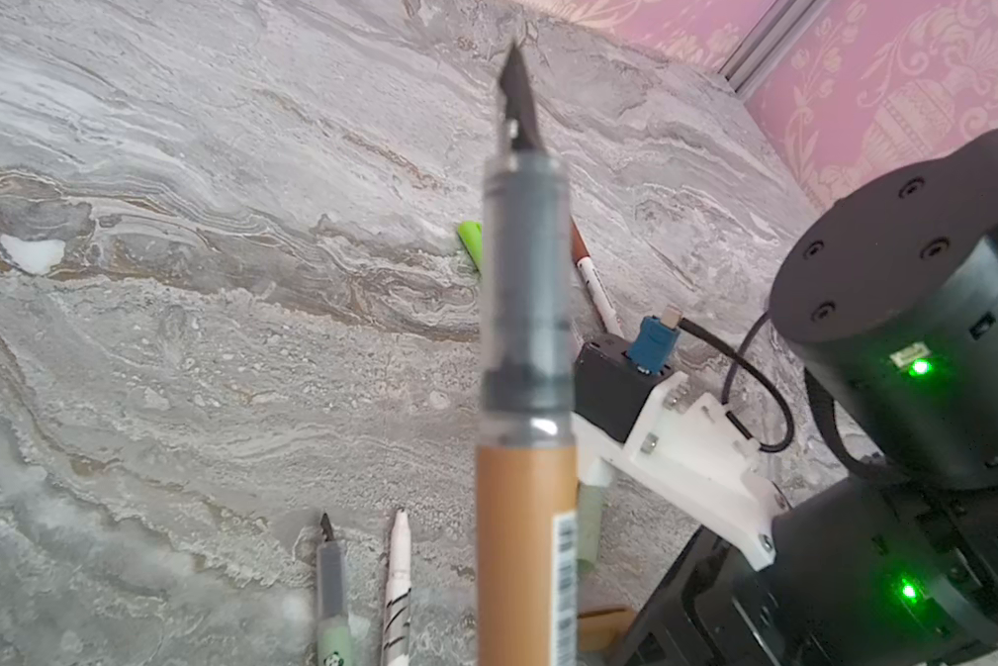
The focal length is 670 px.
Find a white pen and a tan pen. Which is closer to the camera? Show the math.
White pen: pixel (395, 639), depth ≈ 25.3 cm
Tan pen: pixel (527, 445), depth ≈ 6.9 cm
Depths: 6.9 < 25.3
Answer: tan pen
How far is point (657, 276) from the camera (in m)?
0.508
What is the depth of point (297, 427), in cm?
28.7
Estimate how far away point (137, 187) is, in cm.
31.0
